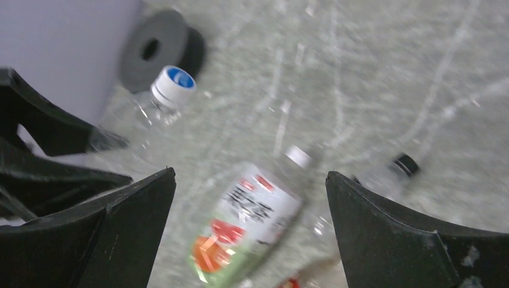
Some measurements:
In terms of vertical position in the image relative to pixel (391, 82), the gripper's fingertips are further down.
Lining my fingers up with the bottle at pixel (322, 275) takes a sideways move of 8.7 cm right.
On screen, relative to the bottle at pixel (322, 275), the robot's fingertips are higher.
